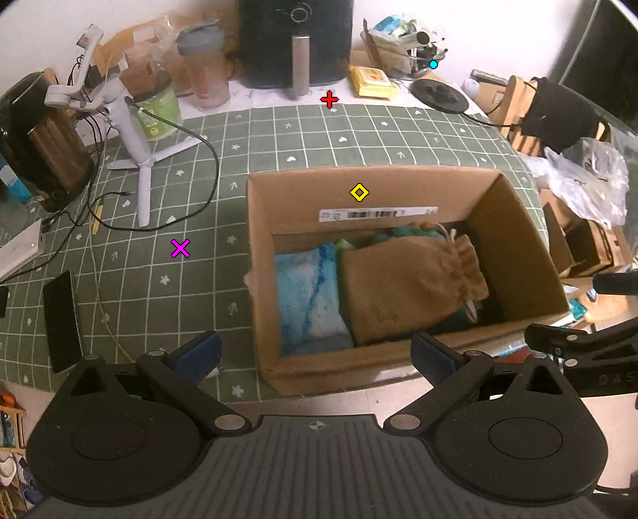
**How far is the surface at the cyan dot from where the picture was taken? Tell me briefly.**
About 57.5 cm.

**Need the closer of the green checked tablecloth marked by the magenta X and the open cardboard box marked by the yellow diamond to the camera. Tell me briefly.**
The open cardboard box is nearer the lens.

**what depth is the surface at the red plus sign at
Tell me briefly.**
Somewhere near 56.7 cm.

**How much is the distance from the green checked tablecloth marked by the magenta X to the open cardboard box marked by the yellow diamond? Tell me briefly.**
The distance is about 26.7 cm.

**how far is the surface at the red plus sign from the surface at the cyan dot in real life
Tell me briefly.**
Just about 30.2 cm.

